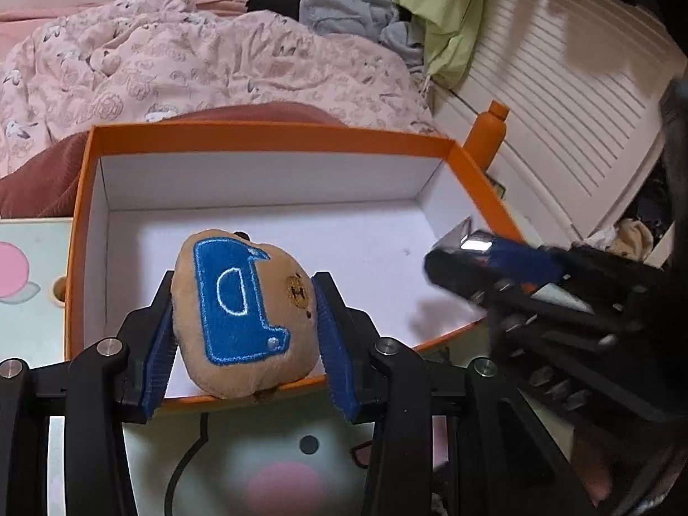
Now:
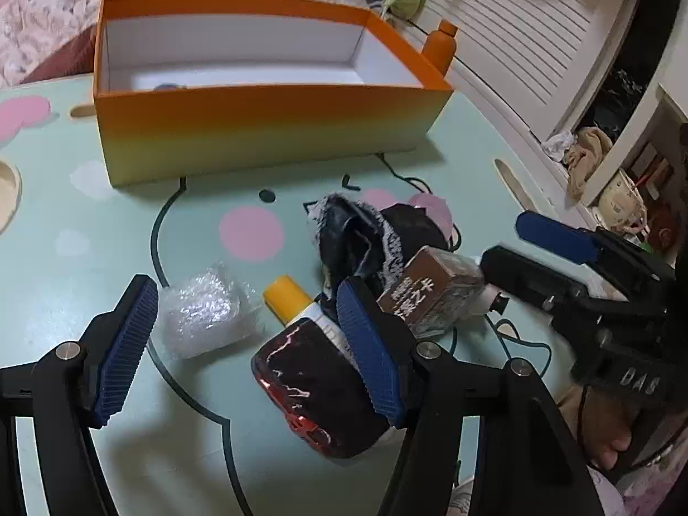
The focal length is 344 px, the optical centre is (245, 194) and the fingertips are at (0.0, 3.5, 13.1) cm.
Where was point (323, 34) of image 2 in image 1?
[384, 169]
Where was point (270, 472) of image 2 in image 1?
out of view
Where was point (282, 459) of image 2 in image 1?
out of view
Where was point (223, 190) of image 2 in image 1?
[255, 439]
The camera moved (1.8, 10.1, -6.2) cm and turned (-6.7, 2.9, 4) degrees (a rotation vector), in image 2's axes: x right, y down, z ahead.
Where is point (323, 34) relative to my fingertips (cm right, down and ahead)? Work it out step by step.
Match in image 1: (384, 169)
Lens distortion: too large to triangulate
Estimated depth ≈ 28.9 cm
Right of the camera ≈ 7.2 cm
Down from the camera ≈ -14.9 cm
From the fingertips = (right, down, depth) - fingertips = (7.2, -14.9, 28.9) - (0.0, 3.5, 13.1) = (7.2, -18.4, 15.8) cm
Is that point where the fingertips would close? no
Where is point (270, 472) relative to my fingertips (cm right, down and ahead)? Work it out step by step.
Match in image 1: out of view, so can't triangulate
Estimated depth ≈ 11.3 cm
Right of the camera ≈ 1.1 cm
Down from the camera ≈ 12.1 cm
From the fingertips = (right, down, depth) - fingertips = (1.1, 12.1, 11.3) - (0.0, 3.5, 13.1) = (1.1, 8.6, -1.8) cm
Is that point where the fingertips would close? no
